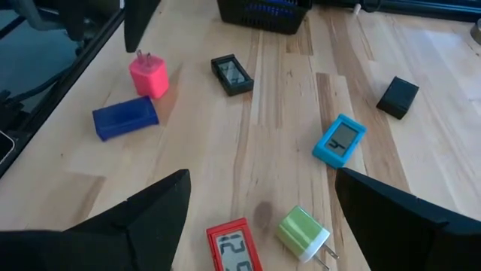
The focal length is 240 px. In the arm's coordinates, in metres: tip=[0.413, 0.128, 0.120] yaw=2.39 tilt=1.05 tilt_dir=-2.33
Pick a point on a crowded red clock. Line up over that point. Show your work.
Crowded red clock: at (237, 246)
Where the gripper would land: (254, 248)
Gap right in the image ≈ -0.015 m
Gap up in the image ≈ 0.001 m
Image right, in the arm's axes = (cos(yaw), sin(yaw)) = (cos(2.39), sin(2.39)) = (-0.731, 0.683)
Image up, in the arm's axes = (-sin(yaw), cos(yaw)) = (-0.683, -0.731)
Move = gap right · image right + gap up · image up = -0.015 · (-0.731, 0.683) + 0.001 · (-0.683, -0.731) = (0.010, -0.011) m
Goal = tip + move = (0.413, 0.128) + (0.010, -0.011) = (0.423, 0.117) m
Length of the move = √(0.010² + (-0.011)²) = 0.015 m
Already lined up (within 0.02 m)? 0.015 < 0.02, so yes
